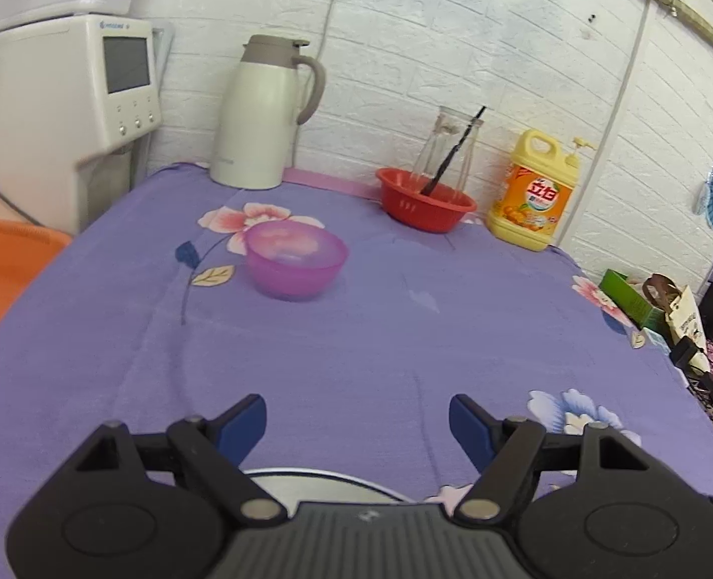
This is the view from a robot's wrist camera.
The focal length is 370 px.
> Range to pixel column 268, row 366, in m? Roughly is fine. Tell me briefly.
Pixel column 268, row 366 sits 0.27 metres from the camera.
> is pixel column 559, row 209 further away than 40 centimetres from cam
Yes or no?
yes
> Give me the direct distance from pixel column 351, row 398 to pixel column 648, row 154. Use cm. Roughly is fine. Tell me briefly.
The 3D distance between pixel column 351, row 398 and pixel column 648, row 154 comes to 101 centimetres.
